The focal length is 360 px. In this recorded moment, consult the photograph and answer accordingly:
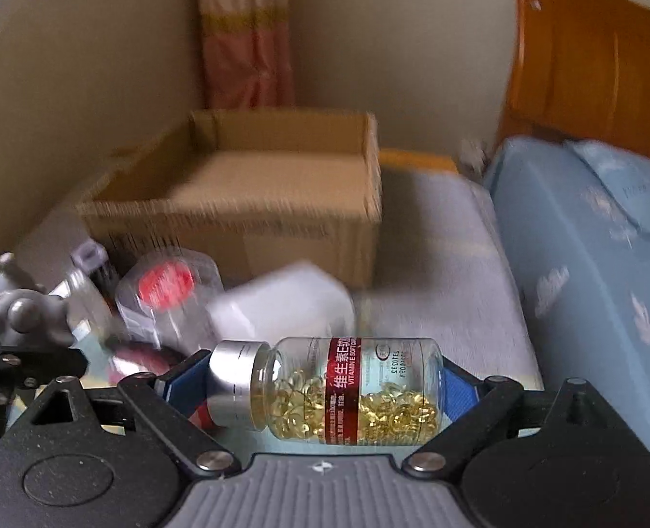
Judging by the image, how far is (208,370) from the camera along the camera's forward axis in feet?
0.38

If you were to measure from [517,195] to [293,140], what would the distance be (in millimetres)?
685

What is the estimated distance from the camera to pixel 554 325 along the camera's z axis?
23.66 inches

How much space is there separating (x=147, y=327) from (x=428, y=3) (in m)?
1.20

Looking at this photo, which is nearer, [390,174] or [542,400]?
[542,400]

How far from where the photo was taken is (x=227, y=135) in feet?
1.51

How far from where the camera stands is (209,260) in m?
0.27

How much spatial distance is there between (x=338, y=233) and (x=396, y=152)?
315 millimetres

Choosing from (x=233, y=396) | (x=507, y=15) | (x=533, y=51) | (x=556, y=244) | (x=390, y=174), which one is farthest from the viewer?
(x=507, y=15)

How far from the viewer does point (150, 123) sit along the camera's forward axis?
0.71 m

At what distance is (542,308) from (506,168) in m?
0.48

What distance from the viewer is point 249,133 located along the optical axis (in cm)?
45.8

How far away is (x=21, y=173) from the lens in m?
0.38

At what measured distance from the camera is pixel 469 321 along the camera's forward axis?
278 millimetres

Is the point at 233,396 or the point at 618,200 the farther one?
the point at 618,200

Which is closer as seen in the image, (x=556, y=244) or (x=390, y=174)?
(x=390, y=174)

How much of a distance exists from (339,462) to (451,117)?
130.4cm

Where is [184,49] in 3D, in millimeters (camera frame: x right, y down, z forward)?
(-363, -559, 764)

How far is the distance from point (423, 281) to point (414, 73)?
3.368 feet

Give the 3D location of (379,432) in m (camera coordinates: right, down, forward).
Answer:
(0.018, 0.054, 0.106)

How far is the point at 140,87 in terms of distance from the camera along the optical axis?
2.087ft

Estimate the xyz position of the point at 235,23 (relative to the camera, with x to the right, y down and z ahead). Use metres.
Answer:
(-0.218, -0.596, 0.725)

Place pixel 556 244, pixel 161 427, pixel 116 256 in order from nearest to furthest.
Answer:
pixel 161 427
pixel 116 256
pixel 556 244
